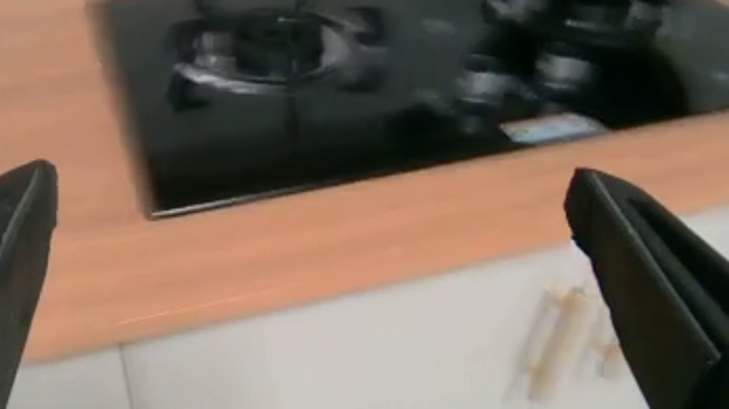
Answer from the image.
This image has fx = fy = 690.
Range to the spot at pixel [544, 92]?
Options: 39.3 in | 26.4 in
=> 26.4 in
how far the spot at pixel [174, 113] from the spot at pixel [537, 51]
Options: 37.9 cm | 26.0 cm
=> 37.9 cm
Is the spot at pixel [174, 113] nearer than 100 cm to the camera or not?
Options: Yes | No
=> Yes
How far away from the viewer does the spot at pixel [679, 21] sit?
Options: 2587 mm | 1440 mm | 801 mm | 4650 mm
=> 801 mm
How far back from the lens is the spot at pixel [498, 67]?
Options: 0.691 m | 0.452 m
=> 0.691 m
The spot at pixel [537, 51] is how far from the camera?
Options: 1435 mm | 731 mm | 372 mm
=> 731 mm
